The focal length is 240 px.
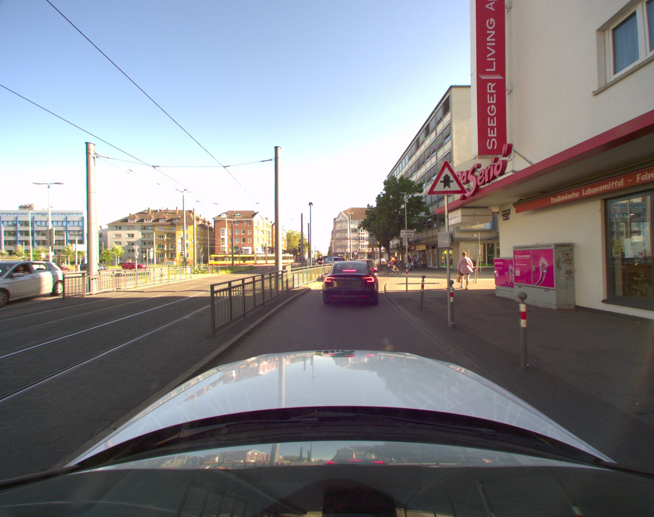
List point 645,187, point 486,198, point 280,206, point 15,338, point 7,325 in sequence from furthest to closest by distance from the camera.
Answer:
point 280,206, point 486,198, point 7,325, point 645,187, point 15,338

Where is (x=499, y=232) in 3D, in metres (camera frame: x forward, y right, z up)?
(8.97, 6.17, 0.88)

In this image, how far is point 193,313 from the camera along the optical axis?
645cm

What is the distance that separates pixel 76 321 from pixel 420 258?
105ft

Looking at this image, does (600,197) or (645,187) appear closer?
(645,187)

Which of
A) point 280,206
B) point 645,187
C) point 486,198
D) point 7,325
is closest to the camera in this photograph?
point 645,187

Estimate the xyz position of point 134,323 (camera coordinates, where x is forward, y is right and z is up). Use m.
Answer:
(5.56, -4.48, -1.49)

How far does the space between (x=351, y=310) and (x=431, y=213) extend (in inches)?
1131

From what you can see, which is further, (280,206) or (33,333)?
(280,206)

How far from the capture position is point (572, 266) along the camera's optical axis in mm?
6397

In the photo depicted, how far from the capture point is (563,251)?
639 centimetres

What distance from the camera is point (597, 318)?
5.34 m

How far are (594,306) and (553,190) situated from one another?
9.80 ft

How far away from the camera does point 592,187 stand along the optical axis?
5.54m

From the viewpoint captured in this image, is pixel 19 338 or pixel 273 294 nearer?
pixel 19 338

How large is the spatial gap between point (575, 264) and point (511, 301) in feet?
6.10

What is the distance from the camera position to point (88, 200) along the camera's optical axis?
10.4m

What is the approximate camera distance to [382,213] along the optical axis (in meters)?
32.6

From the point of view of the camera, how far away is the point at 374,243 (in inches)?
1973

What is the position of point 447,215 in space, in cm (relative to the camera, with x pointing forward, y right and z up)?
(1029, 486, 173)

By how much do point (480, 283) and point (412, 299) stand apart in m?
6.77

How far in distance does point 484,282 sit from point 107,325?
1637 centimetres

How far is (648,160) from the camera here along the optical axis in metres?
4.68
